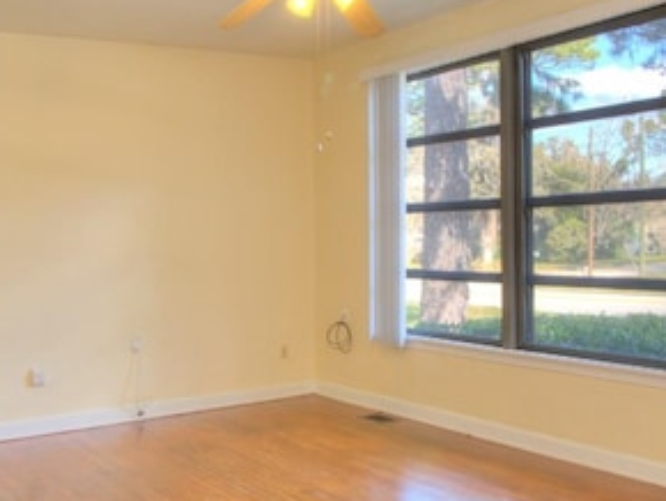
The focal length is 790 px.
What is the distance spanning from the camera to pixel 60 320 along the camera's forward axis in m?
5.85

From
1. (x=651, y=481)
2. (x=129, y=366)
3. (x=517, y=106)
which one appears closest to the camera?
(x=651, y=481)

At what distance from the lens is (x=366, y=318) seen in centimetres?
634

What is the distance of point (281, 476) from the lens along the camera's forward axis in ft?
14.8

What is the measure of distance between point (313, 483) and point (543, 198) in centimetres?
224

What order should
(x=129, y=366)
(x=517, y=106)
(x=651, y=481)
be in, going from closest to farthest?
(x=651, y=481)
(x=517, y=106)
(x=129, y=366)

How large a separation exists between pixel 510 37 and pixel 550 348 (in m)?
1.97

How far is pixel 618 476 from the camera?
4.30 metres

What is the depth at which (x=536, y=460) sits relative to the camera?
4676 millimetres

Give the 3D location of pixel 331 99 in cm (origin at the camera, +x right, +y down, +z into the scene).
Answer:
(0, -127, 673)

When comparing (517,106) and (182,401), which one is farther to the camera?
(182,401)

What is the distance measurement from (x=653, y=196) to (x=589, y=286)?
68cm

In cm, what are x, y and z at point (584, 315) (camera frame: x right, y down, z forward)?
(153, 40, 470)

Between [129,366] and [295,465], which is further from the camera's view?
[129,366]

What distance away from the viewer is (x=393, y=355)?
6084mm

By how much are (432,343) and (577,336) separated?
124 centimetres

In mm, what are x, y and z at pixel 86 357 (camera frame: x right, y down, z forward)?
(-1812, 795, 5935)

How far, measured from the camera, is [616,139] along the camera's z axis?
4491 mm

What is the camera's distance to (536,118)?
4.98 metres

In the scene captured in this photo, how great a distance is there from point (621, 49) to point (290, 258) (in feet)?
11.0

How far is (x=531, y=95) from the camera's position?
5.01m

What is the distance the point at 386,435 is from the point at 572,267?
172 centimetres

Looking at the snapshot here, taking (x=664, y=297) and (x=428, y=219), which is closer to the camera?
(x=664, y=297)
